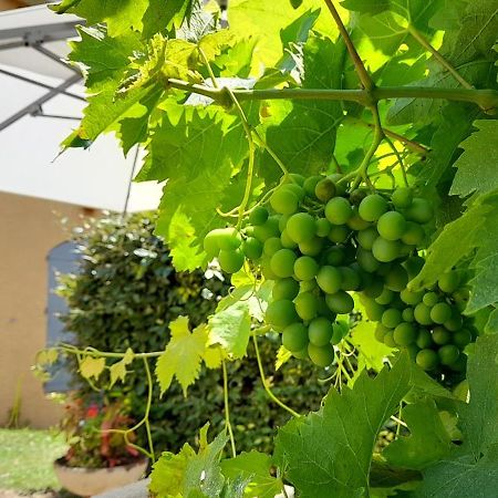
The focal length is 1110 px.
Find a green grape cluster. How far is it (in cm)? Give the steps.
Pixel: (323, 253)
Edges: (228, 271), (432, 209)
Size in pixels = sqrt((432 - 228)**2 + (271 - 209)**2) = 213 px
Real size ~ 10.3 cm
Depth = focal length * real size / size in pixels = 1110 * 10.3 / 213 = 53.7 cm
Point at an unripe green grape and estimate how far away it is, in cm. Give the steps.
Pixel: (301, 227)
Edges: (287, 232), (314, 221)
Size in pixels = sqrt((314 - 287)**2 + (232 - 221)**2) = 29 px
Real size ~ 1.4 cm
Depth = focal length * real size / size in pixels = 1110 * 1.4 / 29 = 53.6 cm
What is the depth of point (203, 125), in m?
0.605
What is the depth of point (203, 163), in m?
0.609
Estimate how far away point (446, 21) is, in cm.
55.0
